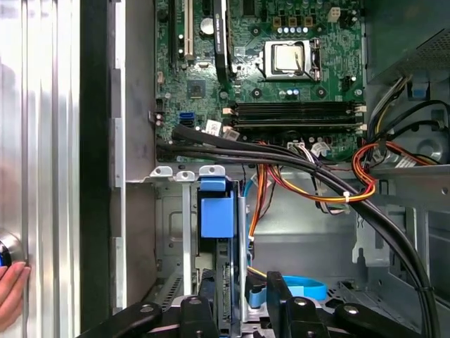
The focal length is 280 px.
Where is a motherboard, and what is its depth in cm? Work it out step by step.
Location: (252, 70)
Opposite edges: (155, 80), (363, 80)
Size in the image = 363 - 155 = 208 px
Real size: about 24.3 cm
Depth = focal length * real size / size in the image = 280 * 24.3 / 208 = 32.7 cm
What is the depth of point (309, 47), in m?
0.320
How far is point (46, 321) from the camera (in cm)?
34.7
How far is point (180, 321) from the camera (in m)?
0.094
